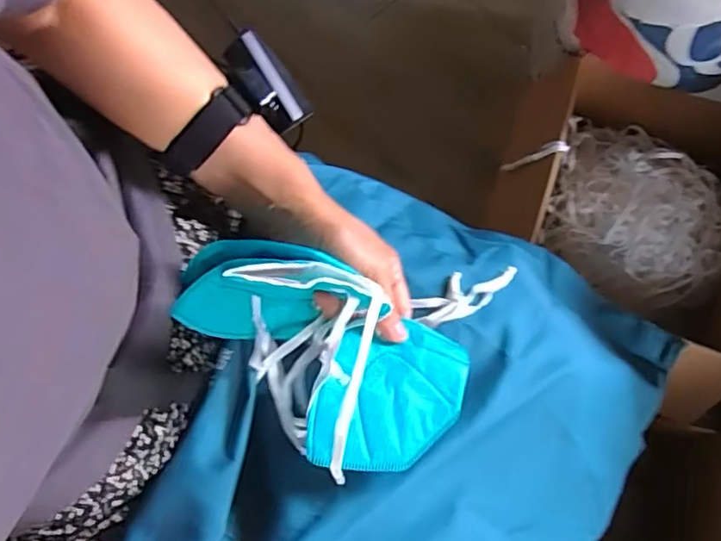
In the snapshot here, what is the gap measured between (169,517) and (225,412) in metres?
0.080

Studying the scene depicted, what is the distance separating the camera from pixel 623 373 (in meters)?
0.540

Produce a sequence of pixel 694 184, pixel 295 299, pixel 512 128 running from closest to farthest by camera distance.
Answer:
pixel 295 299
pixel 694 184
pixel 512 128

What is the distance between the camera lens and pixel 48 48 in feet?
1.156

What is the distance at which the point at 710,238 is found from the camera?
744mm

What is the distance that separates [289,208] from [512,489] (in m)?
0.287

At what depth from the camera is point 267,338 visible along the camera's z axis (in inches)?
17.32

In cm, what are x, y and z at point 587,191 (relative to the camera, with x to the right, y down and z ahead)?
(30.0, -10.4, 75.2)

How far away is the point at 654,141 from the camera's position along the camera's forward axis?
804 millimetres

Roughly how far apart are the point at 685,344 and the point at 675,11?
1.119 ft

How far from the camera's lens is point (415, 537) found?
1.436 ft

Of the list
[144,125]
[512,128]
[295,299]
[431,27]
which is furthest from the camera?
[431,27]

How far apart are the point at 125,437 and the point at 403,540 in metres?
0.212

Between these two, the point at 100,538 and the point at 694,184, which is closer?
the point at 100,538

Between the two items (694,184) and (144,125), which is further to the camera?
(694,184)

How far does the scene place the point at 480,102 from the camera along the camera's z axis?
1068 mm

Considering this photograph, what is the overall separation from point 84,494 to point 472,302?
314mm

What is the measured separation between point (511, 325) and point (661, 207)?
0.357m

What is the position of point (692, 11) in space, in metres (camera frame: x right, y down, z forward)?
(0.306, -0.239, 0.522)

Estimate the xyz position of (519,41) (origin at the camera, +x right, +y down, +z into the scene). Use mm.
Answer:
(324, -464, 1166)

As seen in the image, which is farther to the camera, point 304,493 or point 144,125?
point 304,493

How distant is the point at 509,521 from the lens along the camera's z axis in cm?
46.2

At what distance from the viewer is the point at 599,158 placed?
0.797m
